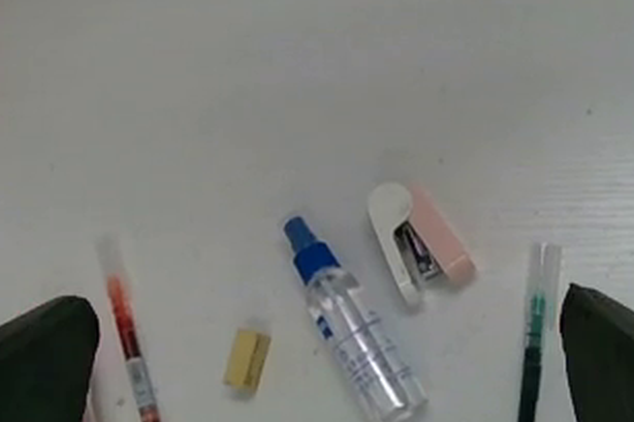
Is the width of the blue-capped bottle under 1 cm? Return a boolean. false
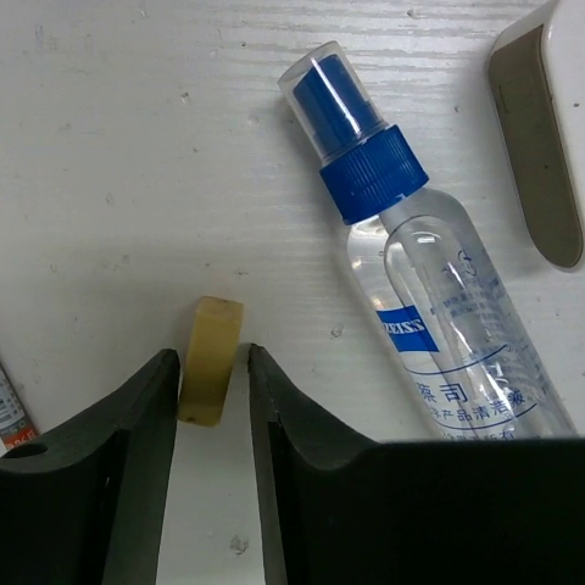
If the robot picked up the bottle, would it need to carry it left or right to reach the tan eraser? left
